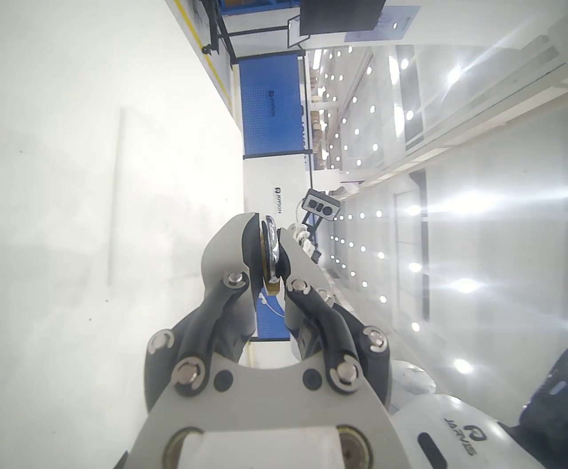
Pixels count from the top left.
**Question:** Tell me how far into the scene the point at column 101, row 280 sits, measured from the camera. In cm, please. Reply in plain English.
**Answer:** The point at column 101, row 280 sits 20.1 cm from the camera.

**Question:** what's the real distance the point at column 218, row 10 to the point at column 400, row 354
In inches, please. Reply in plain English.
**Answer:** The distance separating the point at column 218, row 10 and the point at column 400, row 354 is roughly 271.3 in.

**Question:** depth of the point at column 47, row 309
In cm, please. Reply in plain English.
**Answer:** Seen from the camera, the point at column 47, row 309 lies at a depth of 15.0 cm.

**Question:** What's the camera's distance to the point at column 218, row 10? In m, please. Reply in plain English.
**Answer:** The point at column 218, row 10 appears at a camera distance of 2.241 m.

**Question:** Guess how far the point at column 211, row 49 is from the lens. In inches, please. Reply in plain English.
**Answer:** The camera is separated from the point at column 211, row 49 by 87.5 in.

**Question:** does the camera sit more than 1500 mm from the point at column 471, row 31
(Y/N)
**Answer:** Y

